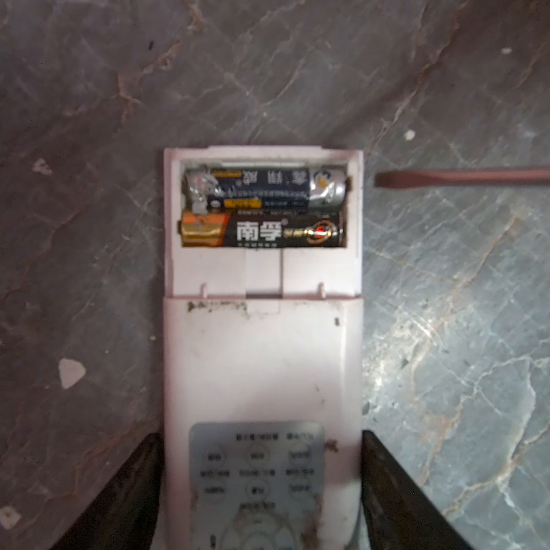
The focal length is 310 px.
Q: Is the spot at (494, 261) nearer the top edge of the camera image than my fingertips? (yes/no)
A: Yes
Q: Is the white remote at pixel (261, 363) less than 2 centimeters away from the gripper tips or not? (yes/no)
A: No
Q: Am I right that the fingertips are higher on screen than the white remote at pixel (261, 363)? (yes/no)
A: No
